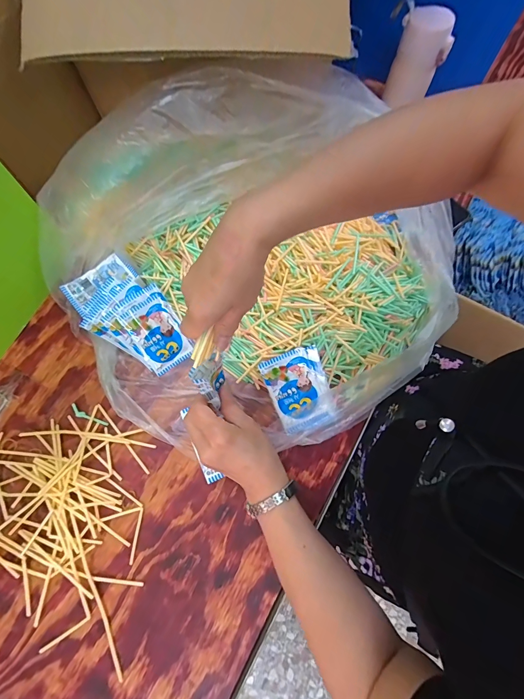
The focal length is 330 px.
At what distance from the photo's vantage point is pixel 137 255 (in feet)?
1.779

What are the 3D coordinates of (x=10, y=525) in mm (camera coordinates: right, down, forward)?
(-326, 227, 429)

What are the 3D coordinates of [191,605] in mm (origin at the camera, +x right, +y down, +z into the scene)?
(-87, 314, 407)

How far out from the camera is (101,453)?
0.461 meters

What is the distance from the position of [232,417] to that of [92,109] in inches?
22.65

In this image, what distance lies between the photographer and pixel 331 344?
47.1cm

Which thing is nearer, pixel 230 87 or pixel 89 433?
pixel 230 87

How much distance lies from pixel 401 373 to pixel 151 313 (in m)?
0.360

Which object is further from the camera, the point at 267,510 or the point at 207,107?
the point at 207,107

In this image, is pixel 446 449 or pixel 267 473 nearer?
pixel 446 449

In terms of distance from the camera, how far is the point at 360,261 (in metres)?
0.497

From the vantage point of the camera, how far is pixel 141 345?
0.483 meters

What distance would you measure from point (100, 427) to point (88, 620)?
0.751 ft

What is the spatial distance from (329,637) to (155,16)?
0.734 metres

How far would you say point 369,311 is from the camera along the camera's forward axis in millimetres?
471

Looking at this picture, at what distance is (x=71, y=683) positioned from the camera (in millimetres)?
385

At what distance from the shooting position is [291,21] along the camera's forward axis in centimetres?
43.1

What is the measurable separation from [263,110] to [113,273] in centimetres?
32.0

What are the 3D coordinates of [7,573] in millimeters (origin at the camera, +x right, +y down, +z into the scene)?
(-319, 281, 417)

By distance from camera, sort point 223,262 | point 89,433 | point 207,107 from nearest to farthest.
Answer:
point 223,262 < point 207,107 < point 89,433

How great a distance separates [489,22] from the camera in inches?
15.63

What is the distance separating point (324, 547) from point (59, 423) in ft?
1.280

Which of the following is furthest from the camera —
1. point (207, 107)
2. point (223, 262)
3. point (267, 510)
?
point (207, 107)
